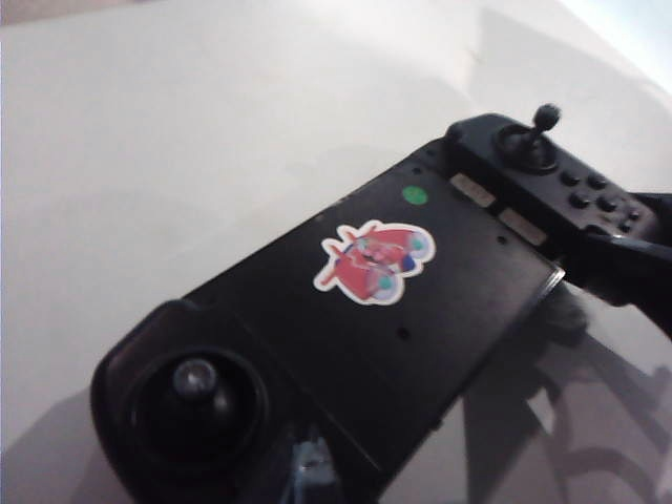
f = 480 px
- Hey, is the red cartoon sticker within 180 millimeters of your fingertips right now?
- yes
